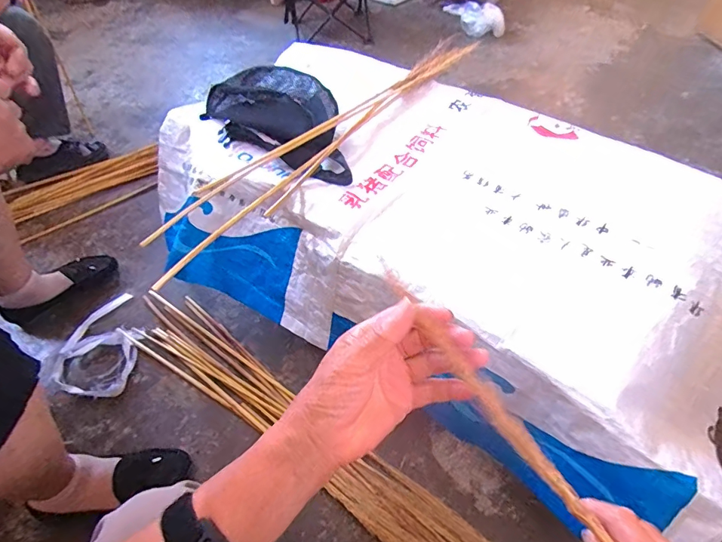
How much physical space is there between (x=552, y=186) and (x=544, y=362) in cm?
30.3

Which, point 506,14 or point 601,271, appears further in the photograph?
point 506,14

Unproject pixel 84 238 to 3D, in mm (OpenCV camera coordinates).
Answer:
(-717, -85, 1111)

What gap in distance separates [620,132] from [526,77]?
13.39 inches

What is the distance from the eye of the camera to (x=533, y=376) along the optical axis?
505mm

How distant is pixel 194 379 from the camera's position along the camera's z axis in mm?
847

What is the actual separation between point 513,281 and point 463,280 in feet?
0.21

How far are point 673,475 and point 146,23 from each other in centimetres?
195.2

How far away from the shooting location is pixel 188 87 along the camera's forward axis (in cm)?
150.5

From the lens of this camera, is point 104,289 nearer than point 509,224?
No

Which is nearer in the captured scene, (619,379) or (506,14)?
(619,379)

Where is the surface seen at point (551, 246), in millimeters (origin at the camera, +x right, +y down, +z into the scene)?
(265, -34, 597)

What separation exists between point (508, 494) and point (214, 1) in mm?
1963

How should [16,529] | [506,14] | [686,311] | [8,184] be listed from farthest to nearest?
[506,14] > [8,184] > [16,529] > [686,311]

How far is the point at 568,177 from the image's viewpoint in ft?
2.22

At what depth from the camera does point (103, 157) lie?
51.31 inches

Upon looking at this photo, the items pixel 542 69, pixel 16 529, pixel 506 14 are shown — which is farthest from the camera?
pixel 506 14

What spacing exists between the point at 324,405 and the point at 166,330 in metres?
0.73

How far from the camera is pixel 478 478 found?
69.2cm

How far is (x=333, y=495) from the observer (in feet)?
2.23

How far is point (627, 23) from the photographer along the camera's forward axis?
1.50 m

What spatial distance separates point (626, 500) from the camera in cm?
46.8

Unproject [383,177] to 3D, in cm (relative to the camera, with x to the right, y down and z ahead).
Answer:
(3.8, -15.5, 71.3)
